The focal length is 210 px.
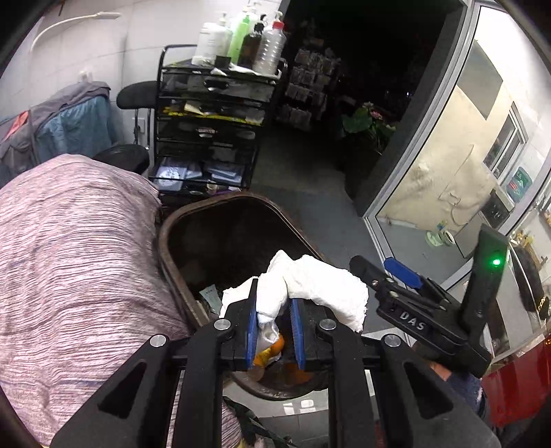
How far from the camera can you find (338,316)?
0.101 meters

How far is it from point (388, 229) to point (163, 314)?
1619 millimetres

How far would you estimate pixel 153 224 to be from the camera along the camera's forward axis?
0.305 meters

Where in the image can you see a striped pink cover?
(69, 258)

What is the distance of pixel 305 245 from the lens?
332 mm

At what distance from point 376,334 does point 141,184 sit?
117.4cm

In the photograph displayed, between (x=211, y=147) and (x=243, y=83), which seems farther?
(x=211, y=147)

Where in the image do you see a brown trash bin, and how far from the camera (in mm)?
[172, 262], 234 mm

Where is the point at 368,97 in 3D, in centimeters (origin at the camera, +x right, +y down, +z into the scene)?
(128.8, -187.2, 232.0)

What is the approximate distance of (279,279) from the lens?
10.5 cm

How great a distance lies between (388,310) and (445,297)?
3.89 inches

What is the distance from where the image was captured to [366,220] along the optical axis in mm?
1520

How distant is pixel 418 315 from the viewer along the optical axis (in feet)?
0.374

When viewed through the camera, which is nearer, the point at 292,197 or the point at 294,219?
the point at 294,219

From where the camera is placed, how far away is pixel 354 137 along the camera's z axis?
178.3 centimetres

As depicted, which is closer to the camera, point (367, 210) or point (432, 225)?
point (367, 210)

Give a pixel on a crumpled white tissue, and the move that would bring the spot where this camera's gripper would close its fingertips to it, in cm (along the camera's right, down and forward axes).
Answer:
(320,283), offset (2.2, -0.9, -2.8)

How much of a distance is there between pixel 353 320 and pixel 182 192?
0.608 m

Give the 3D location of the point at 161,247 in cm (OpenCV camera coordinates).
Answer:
(-14.6, 2.0, 23.9)

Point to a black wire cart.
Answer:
[210,131]

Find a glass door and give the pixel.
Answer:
(448,165)

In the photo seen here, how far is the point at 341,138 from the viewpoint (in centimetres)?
169.6
